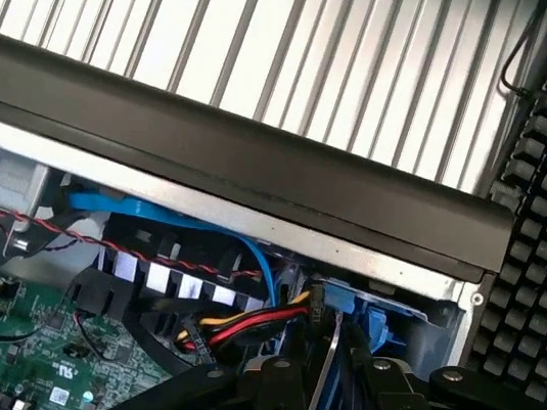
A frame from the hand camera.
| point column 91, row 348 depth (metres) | 0.305 |
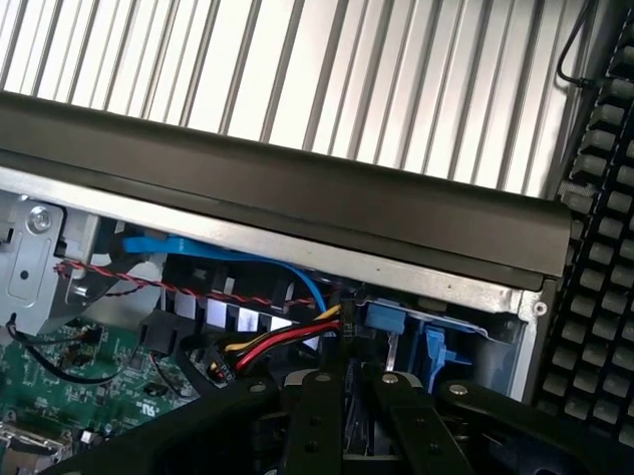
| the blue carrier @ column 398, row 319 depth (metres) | 0.166 |
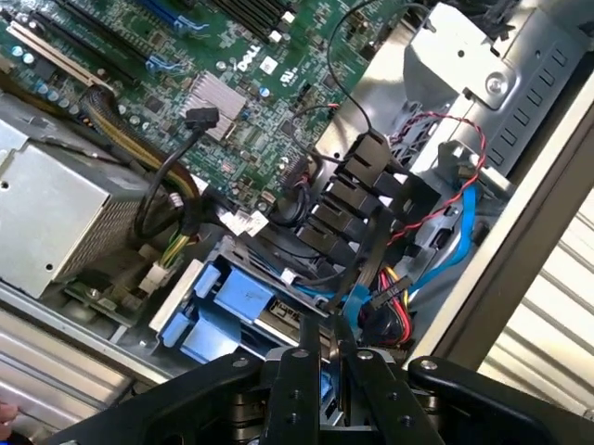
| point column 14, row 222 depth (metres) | 0.171 |
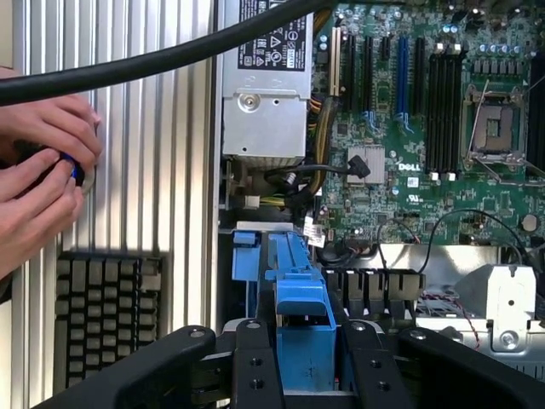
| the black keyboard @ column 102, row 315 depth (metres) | 0.394 |
